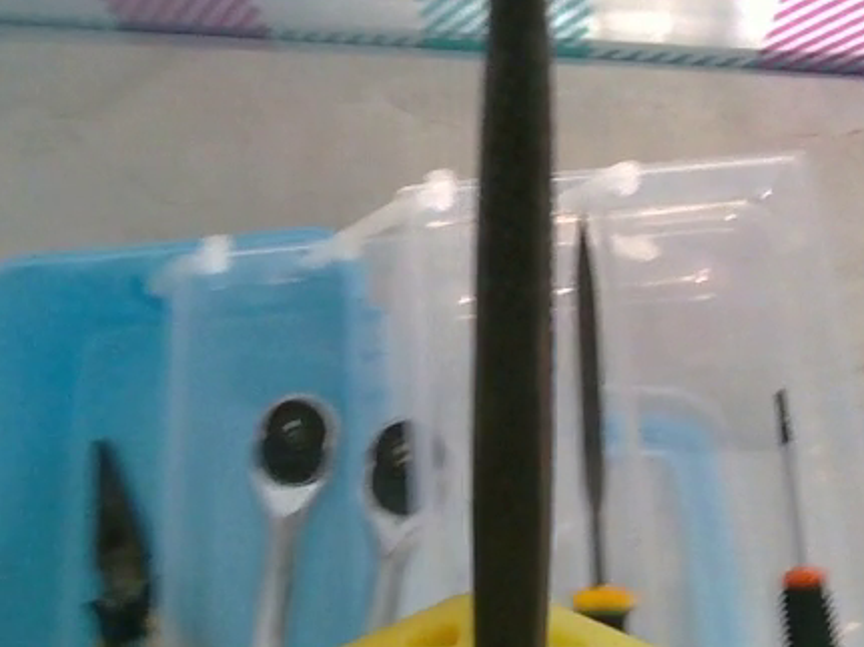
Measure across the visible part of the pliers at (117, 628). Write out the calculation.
Real span ≈ 2.2 cm
Endpoints: (97, 628), (149, 630)
Span in pixels = √((149 − 97)² + (630 − 628)²) = 52 px
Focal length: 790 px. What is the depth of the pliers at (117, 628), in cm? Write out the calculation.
Depth = focal length × real span ÷ span in pixels = 790 × 2.2 ÷ 52 = 33.4 cm
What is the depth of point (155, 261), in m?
0.304
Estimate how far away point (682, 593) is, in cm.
32.3
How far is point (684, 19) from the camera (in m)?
0.386
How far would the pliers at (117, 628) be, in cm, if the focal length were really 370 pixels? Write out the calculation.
Depth = focal length × real span ÷ span in pixels = 370 × 2.2 ÷ 52 = 15.7 cm
